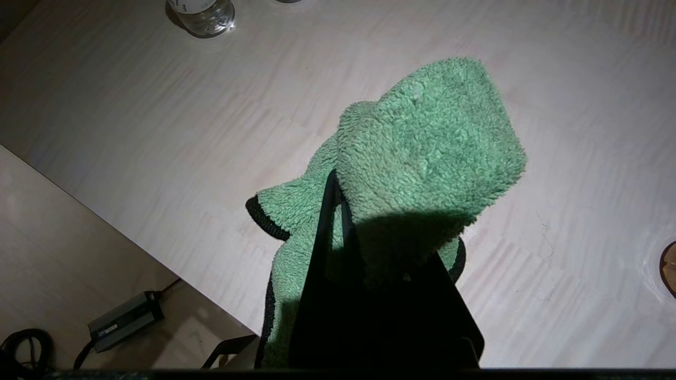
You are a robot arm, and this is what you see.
Tell me which of the point at (536,241) and the point at (133,122) sits nearer to the lens. Answer in a sentence.
=> Between the point at (133,122) and the point at (536,241), the nearer to the camera turns out to be the point at (536,241).
is the point at (22,112) more distant from the lens than the point at (573,117)
True or false?
=> True.
Which one is deeper in the image, the point at (498,262) or the point at (94,271)? Answer in a sentence.
=> Of the pair the point at (94,271) and the point at (498,262), the one farther out is the point at (94,271).
If you measured straight from the point at (133,122) to the point at (81,286) with a ruler, what would you get? I need it in centimeters. Answer in a sentence.
=> Measured point to point, the point at (133,122) and the point at (81,286) are 108.6 centimetres apart.
What is the distance between the camera and the point at (81,286)? I need it in centimeters. Answer in a sentence.
=> The z-distance from the camera to the point at (81,286) is 117.5 centimetres.
How much distance lies between the point at (573,117) and the point at (536,241), point to point? I need it in centimeters. Answer in a sentence.
=> Measured in 3D, the distance from the point at (573,117) to the point at (536,241) is 13.6 centimetres.
